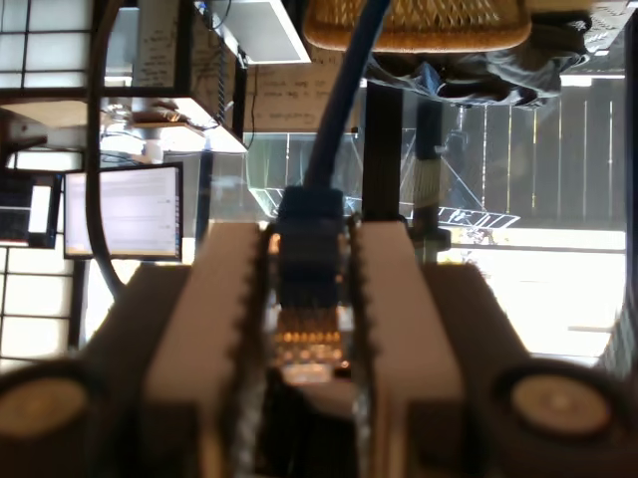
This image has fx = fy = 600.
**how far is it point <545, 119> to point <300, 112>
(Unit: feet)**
3.7ft

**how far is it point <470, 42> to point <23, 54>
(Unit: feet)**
6.1ft

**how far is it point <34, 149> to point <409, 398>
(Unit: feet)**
8.0ft

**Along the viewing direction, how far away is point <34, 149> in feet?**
7.4ft

